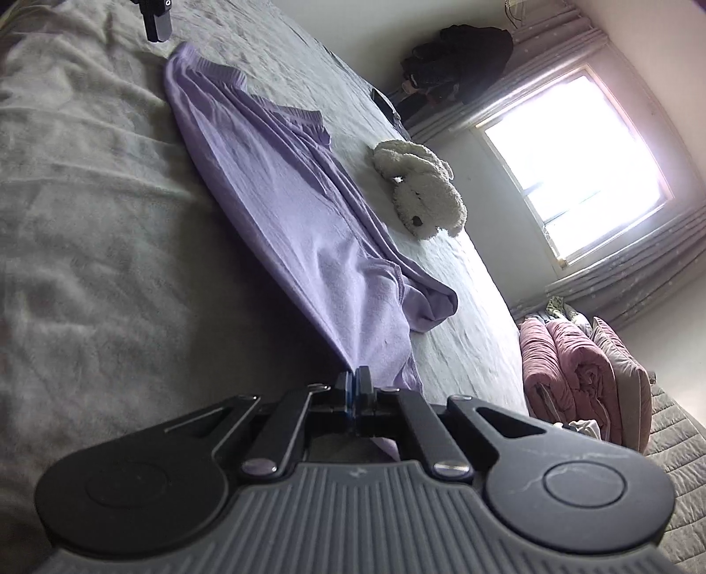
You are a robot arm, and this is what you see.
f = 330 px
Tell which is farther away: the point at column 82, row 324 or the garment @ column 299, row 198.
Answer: garment @ column 299, row 198
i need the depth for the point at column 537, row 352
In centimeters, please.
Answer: 103.5
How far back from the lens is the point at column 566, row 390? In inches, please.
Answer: 34.2
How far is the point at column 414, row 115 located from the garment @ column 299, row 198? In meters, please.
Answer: 2.674
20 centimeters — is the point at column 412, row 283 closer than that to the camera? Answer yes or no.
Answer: No.
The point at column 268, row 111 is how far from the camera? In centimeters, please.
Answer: 27.0
